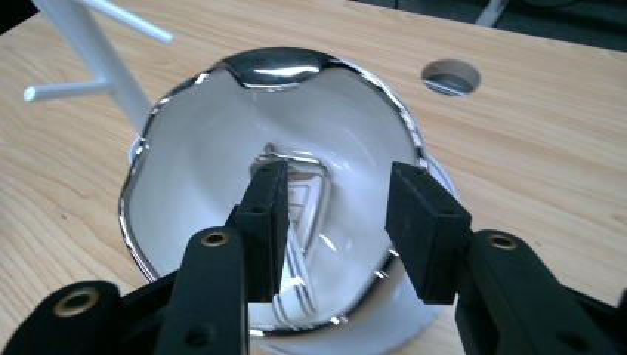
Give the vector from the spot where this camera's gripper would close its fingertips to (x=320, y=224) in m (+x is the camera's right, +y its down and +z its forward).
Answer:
(-0.005, 0.019, 0.065)

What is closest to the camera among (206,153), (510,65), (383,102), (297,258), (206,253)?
(206,253)

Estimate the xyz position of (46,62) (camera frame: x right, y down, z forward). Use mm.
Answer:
(-314, -135, 377)

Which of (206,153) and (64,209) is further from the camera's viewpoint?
(64,209)

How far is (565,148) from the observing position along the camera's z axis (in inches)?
9.00

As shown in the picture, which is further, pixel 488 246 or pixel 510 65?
pixel 510 65

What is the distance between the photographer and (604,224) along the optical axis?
19.6 centimetres

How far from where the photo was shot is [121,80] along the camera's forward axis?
19.9 cm

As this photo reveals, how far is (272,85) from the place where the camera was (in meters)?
0.129

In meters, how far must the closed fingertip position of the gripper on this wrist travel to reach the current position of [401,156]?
0.040

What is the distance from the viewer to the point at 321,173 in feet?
0.634

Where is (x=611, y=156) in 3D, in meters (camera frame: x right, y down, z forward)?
(0.207, -0.015, 0.221)

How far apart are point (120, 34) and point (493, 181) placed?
0.438m

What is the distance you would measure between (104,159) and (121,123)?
1.65 inches

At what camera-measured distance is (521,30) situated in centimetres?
130.8

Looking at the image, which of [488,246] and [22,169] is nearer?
[488,246]

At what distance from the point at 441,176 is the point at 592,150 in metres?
0.115

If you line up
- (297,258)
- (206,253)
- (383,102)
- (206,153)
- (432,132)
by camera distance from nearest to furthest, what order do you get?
1. (206,253)
2. (383,102)
3. (297,258)
4. (206,153)
5. (432,132)

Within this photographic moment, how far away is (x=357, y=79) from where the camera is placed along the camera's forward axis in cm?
13.6

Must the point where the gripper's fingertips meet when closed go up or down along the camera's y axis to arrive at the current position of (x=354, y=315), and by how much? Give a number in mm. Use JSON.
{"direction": "down", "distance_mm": 43}

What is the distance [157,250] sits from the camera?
0.142 meters

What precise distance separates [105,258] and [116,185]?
63mm

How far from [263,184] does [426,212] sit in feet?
0.144

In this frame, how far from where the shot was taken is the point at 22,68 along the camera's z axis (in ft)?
1.229

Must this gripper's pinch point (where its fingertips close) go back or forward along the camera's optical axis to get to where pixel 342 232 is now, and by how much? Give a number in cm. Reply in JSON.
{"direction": "forward", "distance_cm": 6.1}

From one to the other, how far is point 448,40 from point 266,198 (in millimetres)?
304

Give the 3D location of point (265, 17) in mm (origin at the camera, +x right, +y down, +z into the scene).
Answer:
(-55, -187, 374)
